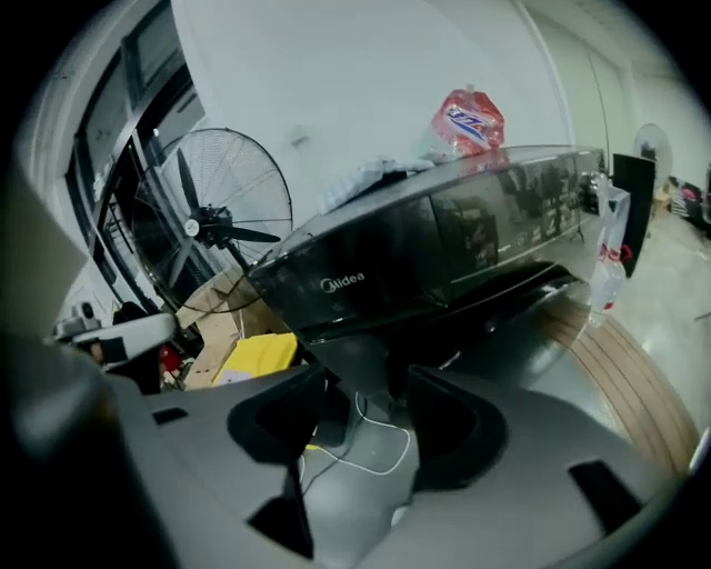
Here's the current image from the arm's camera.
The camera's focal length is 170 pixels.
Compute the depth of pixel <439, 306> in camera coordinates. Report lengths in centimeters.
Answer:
17.4 cm
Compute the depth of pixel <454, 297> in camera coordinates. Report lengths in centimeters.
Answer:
16.7 cm
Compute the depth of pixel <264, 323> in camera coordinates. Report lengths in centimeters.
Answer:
113.6 cm
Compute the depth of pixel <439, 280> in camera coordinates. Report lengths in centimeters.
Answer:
15.9 cm
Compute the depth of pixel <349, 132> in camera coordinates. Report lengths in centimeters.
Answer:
63.1 cm
